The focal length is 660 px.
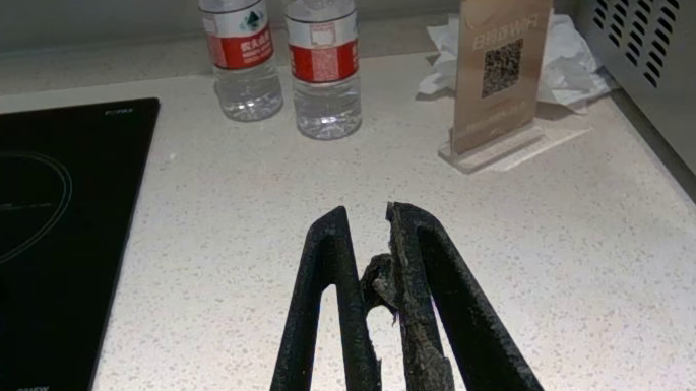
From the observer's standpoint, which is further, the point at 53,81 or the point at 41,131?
the point at 53,81

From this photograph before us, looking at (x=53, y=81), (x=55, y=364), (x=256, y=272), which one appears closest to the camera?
(x=55, y=364)

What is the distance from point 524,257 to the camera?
1.646 ft

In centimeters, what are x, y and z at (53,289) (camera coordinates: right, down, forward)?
(-22.7, 7.3, 49.5)

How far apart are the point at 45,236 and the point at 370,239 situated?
27.3cm

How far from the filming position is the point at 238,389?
0.418m

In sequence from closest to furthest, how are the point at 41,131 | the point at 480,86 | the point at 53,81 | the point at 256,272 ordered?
the point at 256,272, the point at 480,86, the point at 41,131, the point at 53,81

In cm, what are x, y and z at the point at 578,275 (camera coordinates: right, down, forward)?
(16.8, 6.0, 48.4)

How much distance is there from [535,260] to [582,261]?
0.112 feet

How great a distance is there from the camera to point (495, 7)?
1.743ft

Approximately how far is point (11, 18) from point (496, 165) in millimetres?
553

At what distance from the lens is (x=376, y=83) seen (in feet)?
2.384

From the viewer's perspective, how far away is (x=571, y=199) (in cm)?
55.4

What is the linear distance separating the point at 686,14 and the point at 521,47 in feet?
0.413

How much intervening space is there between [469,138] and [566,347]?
8.78 inches

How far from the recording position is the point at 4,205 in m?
0.582

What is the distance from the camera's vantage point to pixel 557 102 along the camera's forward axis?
63.3 centimetres

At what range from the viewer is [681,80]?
1.788ft

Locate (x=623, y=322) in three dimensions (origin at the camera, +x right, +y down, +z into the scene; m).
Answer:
(0.188, 0.087, 0.449)

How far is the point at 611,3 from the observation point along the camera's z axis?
2.130 ft

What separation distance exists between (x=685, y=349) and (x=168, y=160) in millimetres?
465

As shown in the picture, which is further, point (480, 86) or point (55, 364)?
point (480, 86)

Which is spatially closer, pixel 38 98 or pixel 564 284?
pixel 564 284
